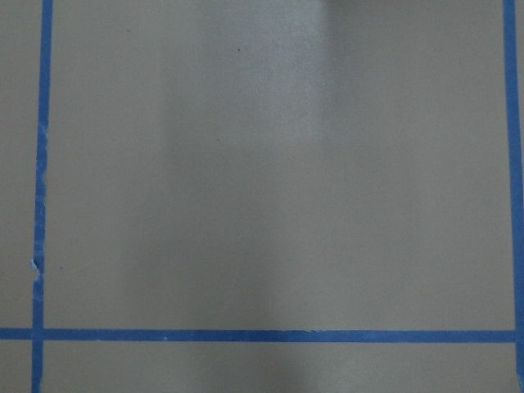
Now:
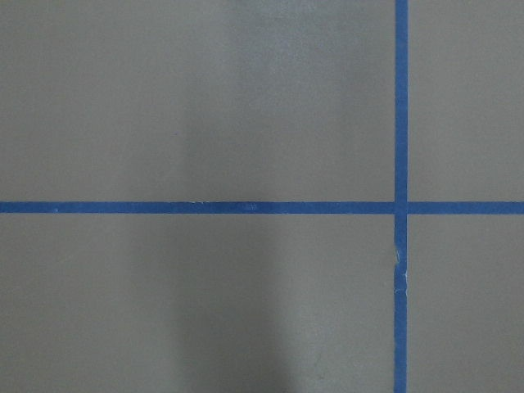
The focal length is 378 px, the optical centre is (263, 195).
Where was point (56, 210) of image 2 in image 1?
[165, 338]
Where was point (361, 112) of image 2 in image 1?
[478, 239]
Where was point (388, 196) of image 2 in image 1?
[508, 325]
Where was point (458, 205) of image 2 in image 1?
out of view
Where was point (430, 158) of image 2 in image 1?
out of view
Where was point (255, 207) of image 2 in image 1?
[373, 336]
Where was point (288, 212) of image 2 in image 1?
[407, 341]
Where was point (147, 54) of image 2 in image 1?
[259, 180]
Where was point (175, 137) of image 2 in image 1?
[289, 264]
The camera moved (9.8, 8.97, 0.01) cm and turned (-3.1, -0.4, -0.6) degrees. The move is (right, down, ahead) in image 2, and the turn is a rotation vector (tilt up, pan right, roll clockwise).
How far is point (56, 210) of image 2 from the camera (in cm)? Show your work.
In image 1: (165, 338)
Lens distortion: small
Corrected for the turn = (165, 338) rotated by (3.1, 0.4, 0.6) degrees = (168, 314)
Parallax in x = 168 − 56 = 112 px
Pixels from centre = 168 − 263 = -95 px
Depth = (focal length × move right − pixels from centre × move ahead) ÷ parallax = (378 × 9.8 − (-95) × 0.01) ÷ 112 = (3704.4 − (-0.95)) ÷ 112 = 3705.35 ÷ 112 = 33.1 cm
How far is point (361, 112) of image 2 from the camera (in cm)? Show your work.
In image 1: (478, 239)
Lens distortion: small
Corrected for the turn = (478, 239) rotated by (3.1, 0.4, 0.6) degrees = (480, 221)
Parallax in x = 480 − 361 = 119 px
Pixels from centre = 480 − 263 = 217 px
Depth = (focal length × move right − pixels from centre × move ahead) ÷ parallax = (378 × 9.8 − 217 × 0.01) ÷ 119 = (3704.4 − 2.17) ÷ 119 = 3702.23 ÷ 119 = 31.1 cm
